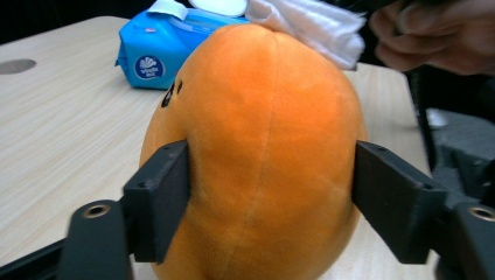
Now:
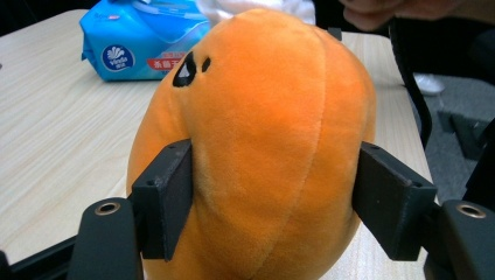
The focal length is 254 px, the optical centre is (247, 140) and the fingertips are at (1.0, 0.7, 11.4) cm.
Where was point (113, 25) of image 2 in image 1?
[149, 37]
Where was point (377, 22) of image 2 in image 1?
[411, 66]
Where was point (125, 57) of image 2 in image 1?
[156, 68]
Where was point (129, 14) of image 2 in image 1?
[164, 29]
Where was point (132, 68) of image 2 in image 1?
[161, 78]
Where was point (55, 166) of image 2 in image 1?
[85, 163]
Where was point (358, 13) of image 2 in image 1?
[394, 52]
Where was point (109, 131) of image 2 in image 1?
[136, 135]
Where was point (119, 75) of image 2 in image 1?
[148, 83]
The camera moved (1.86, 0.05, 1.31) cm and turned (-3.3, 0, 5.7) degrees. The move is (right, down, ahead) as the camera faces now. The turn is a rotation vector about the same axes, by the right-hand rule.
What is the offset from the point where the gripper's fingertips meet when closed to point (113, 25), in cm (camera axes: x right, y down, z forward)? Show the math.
Match in image 1: (149, 37)
Lens distortion: small
With the camera's turn undone = (149, 37) rotated by (3.3, 0, -5.7) degrees = (136, 30)
Shift in x = 136 - 113 = 23 px
Pixels from centre = 136 - 247 = -111 px
Depth = (focal length * move right - pixels from centre * move ahead) / shift = (254 * 1.86 - (-111) * 1.31) / 23 = (472.44 - (-145.41)) / 23 = 617.85 / 23 = 26.9 cm
Right of the camera ~ -14.4 cm
Down from the camera ~ -12.3 cm
Offset = (right, down, depth) - fingertips = (-14.4, -12.3, 26.9) - (1.0, 0.7, 11.4) = (-15.4, -13.0, 15.5) cm
Between the fingers? no
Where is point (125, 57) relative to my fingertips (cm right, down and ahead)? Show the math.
Match in image 1: (156, 68)
Lens distortion: small
With the camera's turn undone = (156, 68) rotated by (3.3, 0, -5.7) degrees = (147, 62)
Shift in x = 147 - 125 = 22 px
Pixels from centre = 147 - 247 = -100 px
Depth = (focal length * move right - pixels from centre * move ahead) / shift = (254 * 1.86 - (-100) * 1.31) / 22 = (472.44 - (-131)) / 22 = 603.44 / 22 = 27.4 cm
Right of the camera = (x - centre x) * depth / focal length = (125 - 247) * 27.4 / 254 = -13.2 cm
Down from the camera = (y - centre y) * depth / focal length = (57 - 140) * 27.4 / 254 = -9.0 cm
Offset = (right, down, depth) - fingertips = (-13.2, -9.0, 27.4) - (1.0, 0.7, 11.4) = (-14.2, -9.7, 16.0) cm
Between the fingers? no
